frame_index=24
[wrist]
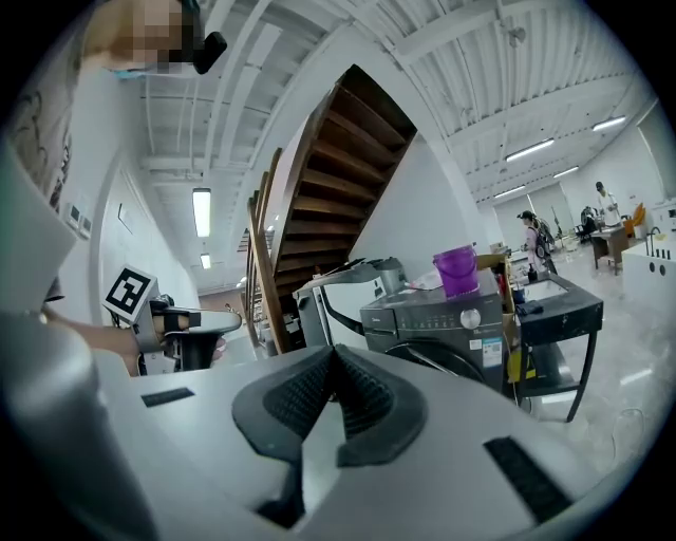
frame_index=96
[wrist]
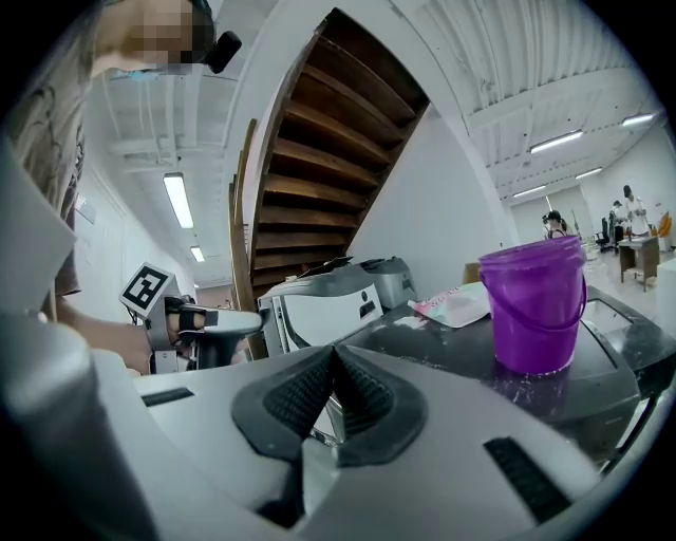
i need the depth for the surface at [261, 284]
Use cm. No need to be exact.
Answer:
165 cm
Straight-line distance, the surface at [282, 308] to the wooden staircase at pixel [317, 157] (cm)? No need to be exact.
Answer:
110 cm
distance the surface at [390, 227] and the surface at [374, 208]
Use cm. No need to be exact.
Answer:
30 cm
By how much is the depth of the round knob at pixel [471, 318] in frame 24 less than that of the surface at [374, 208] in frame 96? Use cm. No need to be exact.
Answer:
128 cm
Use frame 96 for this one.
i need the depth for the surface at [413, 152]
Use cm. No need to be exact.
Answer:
126 cm
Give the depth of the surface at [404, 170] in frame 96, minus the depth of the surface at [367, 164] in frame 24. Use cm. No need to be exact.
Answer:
-24 cm
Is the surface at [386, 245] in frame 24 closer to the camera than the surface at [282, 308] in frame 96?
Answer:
nope
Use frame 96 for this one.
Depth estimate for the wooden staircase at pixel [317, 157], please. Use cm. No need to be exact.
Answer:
108 cm
